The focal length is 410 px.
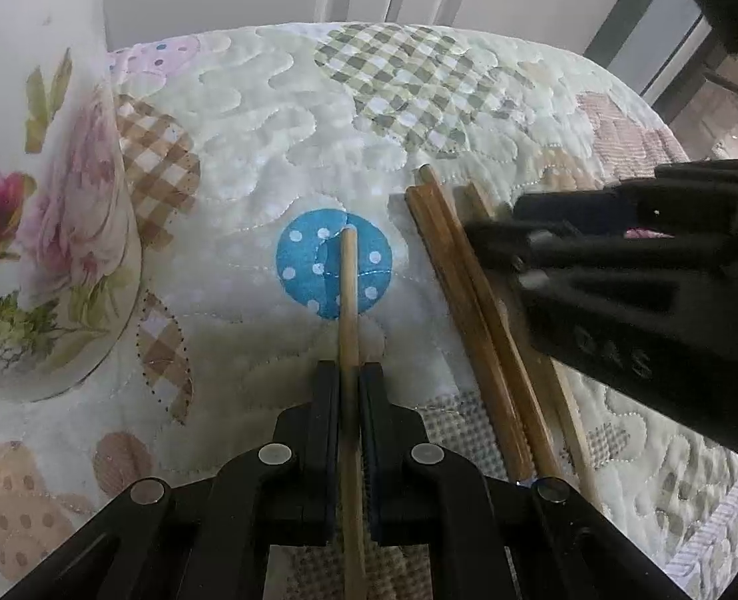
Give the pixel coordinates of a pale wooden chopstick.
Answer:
[348,297]

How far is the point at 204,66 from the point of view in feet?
0.550

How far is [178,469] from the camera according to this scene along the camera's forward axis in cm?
10.5

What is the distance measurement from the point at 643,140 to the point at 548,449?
0.242 m

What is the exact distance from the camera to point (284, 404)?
121 millimetres

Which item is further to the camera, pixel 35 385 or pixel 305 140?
pixel 305 140

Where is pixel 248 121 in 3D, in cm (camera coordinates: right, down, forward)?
(-5.1, -7.6, 15.9)

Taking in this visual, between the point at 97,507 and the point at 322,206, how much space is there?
13.2cm

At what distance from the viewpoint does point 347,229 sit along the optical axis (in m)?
0.147

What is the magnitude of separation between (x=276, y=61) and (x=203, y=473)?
0.186 m

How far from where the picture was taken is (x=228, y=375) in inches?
4.72

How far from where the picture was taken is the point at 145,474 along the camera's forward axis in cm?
10.2

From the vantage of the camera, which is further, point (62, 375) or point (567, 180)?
point (567, 180)

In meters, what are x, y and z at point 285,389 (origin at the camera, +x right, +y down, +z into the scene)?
(-0.025, 0.027, 0.123)

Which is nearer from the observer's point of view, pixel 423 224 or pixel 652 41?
pixel 423 224

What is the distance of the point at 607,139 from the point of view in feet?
0.723

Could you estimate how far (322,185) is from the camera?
0.507 ft

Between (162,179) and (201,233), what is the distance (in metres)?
0.031
